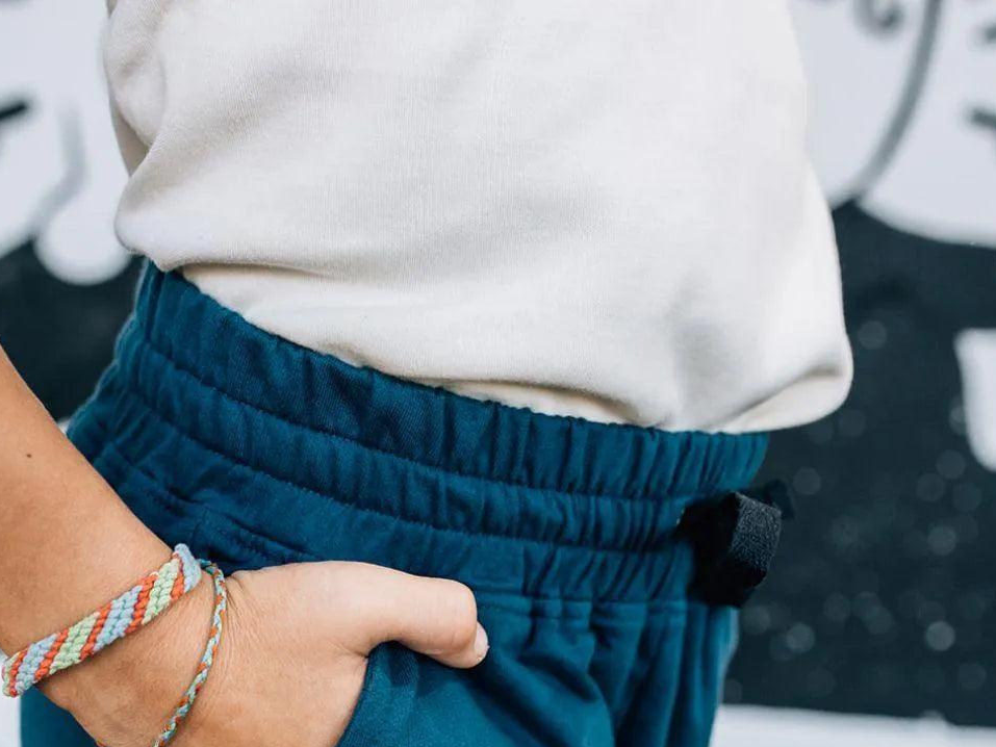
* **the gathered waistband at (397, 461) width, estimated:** 2.0 in
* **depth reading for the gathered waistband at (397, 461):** 19.6 in
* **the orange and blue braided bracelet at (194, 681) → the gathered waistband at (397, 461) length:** 3.4 in
